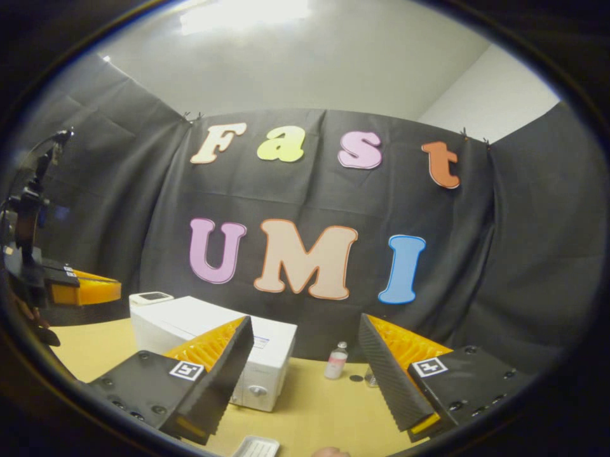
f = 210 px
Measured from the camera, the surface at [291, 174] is 0.83 meters away.
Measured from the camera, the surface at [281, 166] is 0.84 meters away.
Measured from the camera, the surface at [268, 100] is 1.75 meters away.
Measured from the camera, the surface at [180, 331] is 0.36 meters away.
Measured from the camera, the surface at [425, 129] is 0.82 meters away.
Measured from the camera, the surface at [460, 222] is 0.70 meters away.
